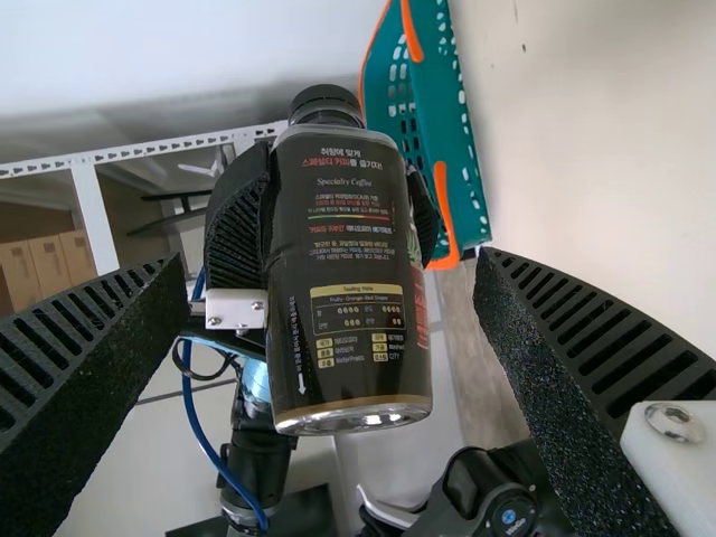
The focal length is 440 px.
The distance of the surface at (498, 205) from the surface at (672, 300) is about 0.244 m.
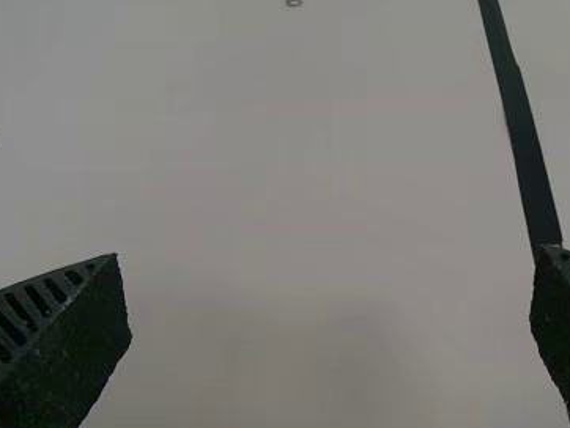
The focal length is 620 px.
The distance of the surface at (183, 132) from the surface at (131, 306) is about 0.146 m.
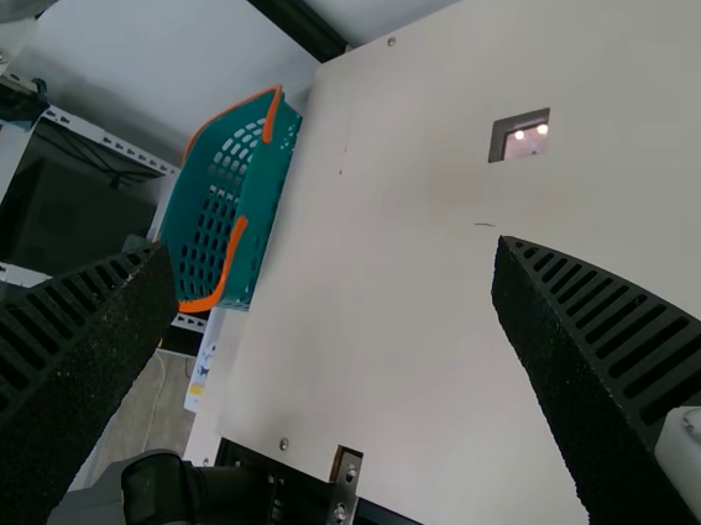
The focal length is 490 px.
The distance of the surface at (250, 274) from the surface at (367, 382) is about 0.290 m.
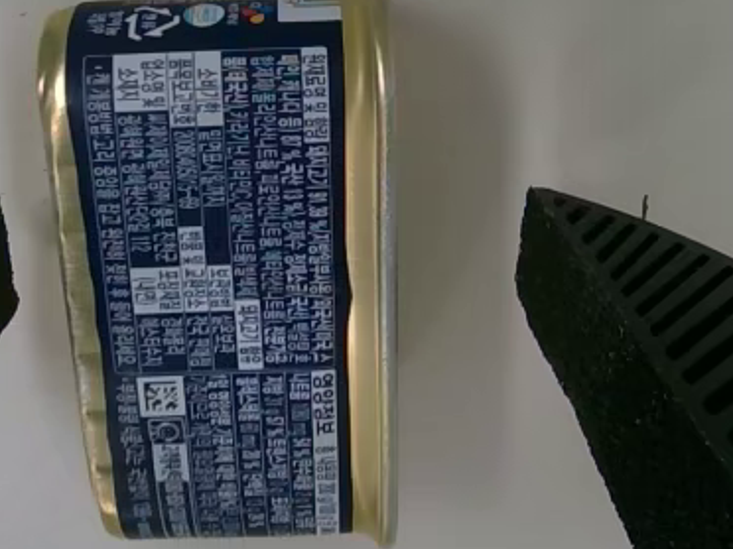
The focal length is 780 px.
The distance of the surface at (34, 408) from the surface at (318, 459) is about 0.082 m.
